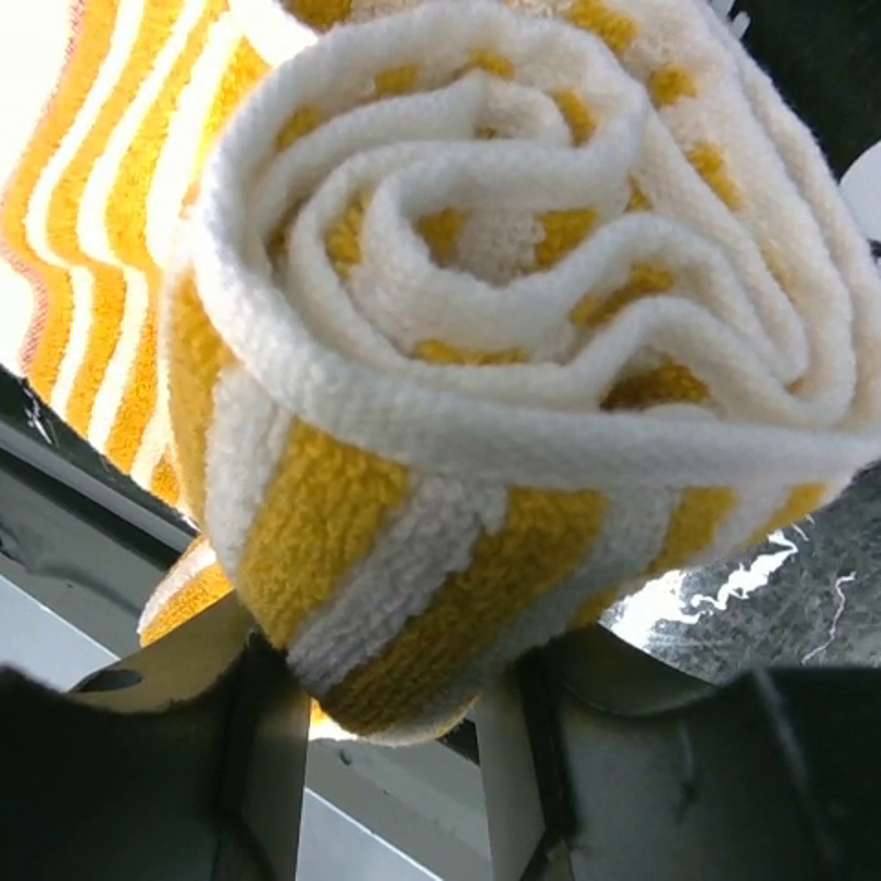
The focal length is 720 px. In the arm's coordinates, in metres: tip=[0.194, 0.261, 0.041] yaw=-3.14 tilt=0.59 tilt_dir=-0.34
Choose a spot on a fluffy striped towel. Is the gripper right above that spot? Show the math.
Fluffy striped towel: pixel (516, 325)
Where the gripper would land: (466, 455)
Gap right in the picture ~ 0.034 m
Gap up in the picture ~ 0.074 m
Picture right, in the arm's axes = (cos(yaw), sin(yaw)) = (cos(-3.14), sin(-3.14)) = (-1.000, -0.002)
Picture up, in the arm's axes = (-sin(yaw), cos(yaw)) = (0.002, -1.000)
Move = gap right * picture right + gap up * picture up = 0.034 * (-1.000, -0.002) + 0.074 * (0.002, -1.000) = (-0.034, -0.074) m
Goal = tip + move = (0.194, 0.261) + (-0.034, -0.074) = (0.160, 0.187) m
Distance to move = sqrt((-0.034)**2 + (-0.074)**2) = 0.081 m
Lined up (within 0.02 m)? 0.081 >= 0.02, so no
